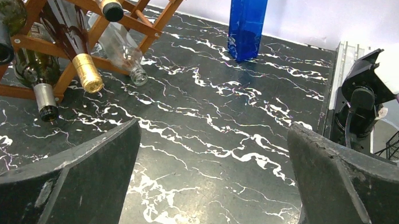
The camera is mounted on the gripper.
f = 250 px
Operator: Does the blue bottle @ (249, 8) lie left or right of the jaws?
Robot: Right.
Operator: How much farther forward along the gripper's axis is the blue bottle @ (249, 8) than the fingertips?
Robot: 39.4 cm.
